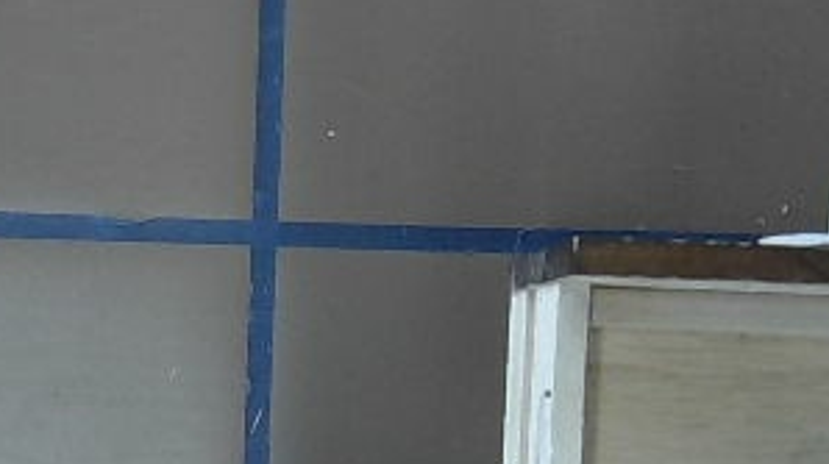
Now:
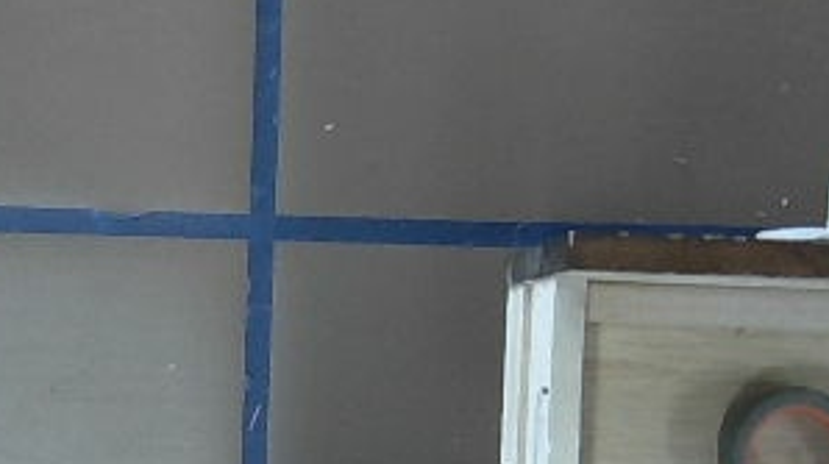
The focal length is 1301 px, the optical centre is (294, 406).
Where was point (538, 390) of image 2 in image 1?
[540, 393]
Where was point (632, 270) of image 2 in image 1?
[634, 274]
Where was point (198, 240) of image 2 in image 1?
[201, 244]
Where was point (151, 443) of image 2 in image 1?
[154, 445]
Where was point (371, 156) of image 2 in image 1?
[373, 161]
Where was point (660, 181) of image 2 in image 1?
[661, 187]
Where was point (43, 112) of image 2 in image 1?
[47, 116]
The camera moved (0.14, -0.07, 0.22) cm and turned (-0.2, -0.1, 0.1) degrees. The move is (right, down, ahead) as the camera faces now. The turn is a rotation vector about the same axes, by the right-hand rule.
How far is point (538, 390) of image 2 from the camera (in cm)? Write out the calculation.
In image 1: (540, 393)
Lens distortion: small
Corrected for the turn = (540, 393) rotated by (0.2, 0.1, -0.1) degrees = (542, 388)
Disparity in x = 542 - 538 = 4 px, too small to triangulate
Estimated depth ~ 34.7 cm
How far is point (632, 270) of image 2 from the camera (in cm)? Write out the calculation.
In image 1: (634, 274)
Lens distortion: small
Corrected for the turn = (634, 274) rotated by (0.2, 0.1, -0.1) degrees = (636, 269)
Disparity in x = 636 - 632 = 4 px, too small to triangulate
Estimated depth ~ 31.5 cm
